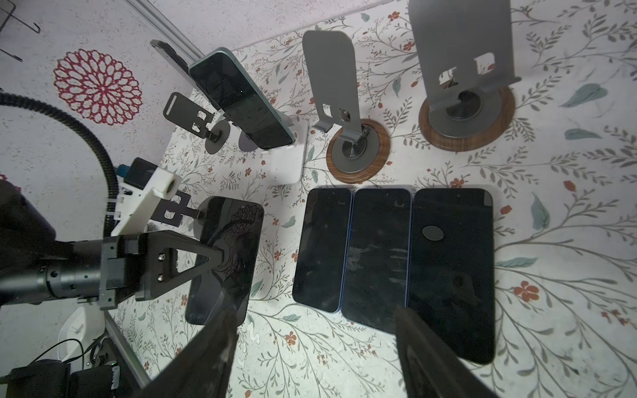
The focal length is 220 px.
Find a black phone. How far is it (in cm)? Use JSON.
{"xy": [375, 284], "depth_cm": 24.6}
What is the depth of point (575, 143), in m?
0.204
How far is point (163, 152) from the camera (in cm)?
71.9
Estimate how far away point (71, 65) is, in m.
0.537
